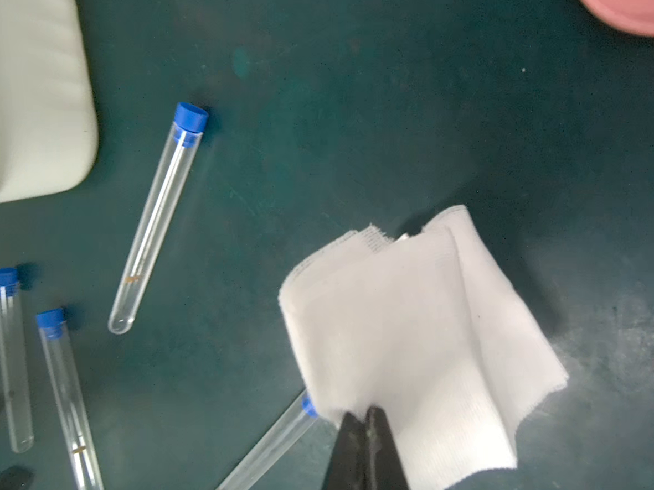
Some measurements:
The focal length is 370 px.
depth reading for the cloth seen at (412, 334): 4.2in.
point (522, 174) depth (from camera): 5.8in.
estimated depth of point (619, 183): 5.2in.
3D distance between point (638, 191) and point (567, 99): 1.6in.
